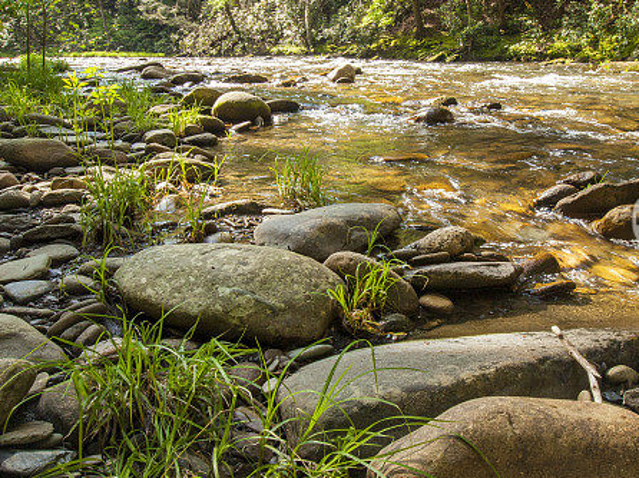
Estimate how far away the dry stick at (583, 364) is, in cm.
212.9
